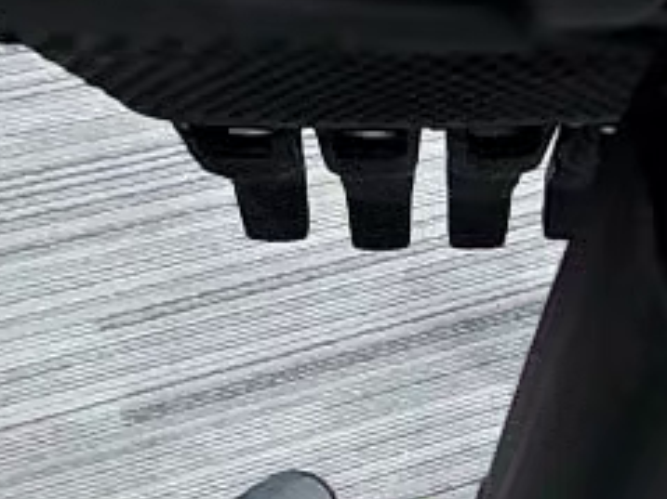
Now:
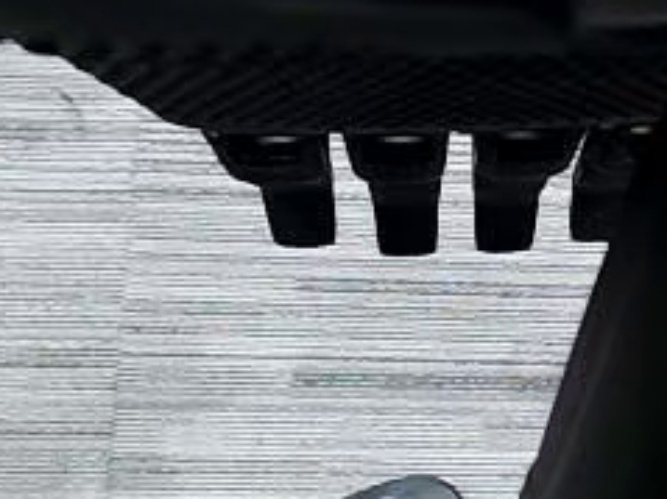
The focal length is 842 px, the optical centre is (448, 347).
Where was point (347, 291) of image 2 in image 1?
[151, 318]
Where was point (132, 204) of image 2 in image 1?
out of view
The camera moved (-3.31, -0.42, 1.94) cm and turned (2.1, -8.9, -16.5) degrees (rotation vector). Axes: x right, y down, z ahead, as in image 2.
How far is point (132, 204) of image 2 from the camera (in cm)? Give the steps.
Same point in image 1: out of view, so can't triangulate
Depth by eye ≈ 61.8 cm
